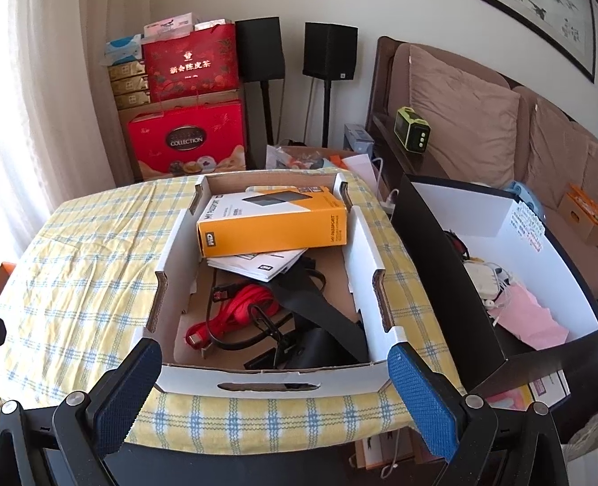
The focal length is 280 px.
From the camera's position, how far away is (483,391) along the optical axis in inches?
8.24

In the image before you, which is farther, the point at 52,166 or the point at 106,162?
the point at 106,162

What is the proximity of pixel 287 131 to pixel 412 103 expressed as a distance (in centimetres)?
54.0

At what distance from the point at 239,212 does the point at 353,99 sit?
1.059 meters

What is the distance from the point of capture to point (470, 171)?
83.0cm

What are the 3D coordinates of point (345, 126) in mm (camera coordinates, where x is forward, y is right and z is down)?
(1120, 209, -511)

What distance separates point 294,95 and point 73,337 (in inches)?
43.52

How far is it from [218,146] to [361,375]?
722mm

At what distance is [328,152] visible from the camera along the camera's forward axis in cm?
87.1

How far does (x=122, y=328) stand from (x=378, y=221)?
341 mm

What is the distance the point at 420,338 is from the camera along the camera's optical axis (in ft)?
0.772

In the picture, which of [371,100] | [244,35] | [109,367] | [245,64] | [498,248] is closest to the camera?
[109,367]

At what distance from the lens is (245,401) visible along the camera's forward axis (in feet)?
0.599

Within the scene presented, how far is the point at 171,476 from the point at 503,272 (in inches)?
22.66

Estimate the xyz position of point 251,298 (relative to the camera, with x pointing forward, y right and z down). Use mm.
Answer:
(228, -40, 47)

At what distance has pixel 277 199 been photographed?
29.2cm

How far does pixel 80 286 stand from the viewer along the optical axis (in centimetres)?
25.5

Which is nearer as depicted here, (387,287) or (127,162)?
(387,287)

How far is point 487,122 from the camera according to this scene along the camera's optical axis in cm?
80.5

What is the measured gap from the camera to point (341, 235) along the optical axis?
0.268m

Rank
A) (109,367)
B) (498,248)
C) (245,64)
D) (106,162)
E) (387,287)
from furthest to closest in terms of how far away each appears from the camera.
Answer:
1. (245,64)
2. (106,162)
3. (498,248)
4. (387,287)
5. (109,367)

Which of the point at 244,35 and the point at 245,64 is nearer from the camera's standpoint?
the point at 244,35

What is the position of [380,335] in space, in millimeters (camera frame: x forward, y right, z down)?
(189, 61, 67)
